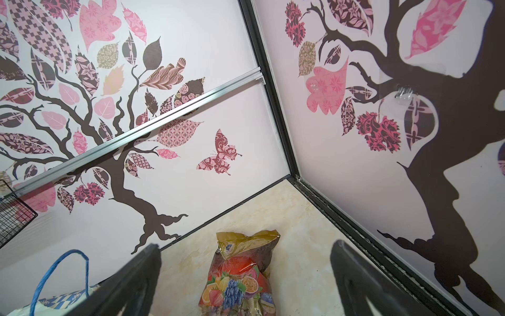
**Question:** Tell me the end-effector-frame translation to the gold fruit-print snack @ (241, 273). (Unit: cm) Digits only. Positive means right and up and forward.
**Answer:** (-1.4, -34.7, 19.6)

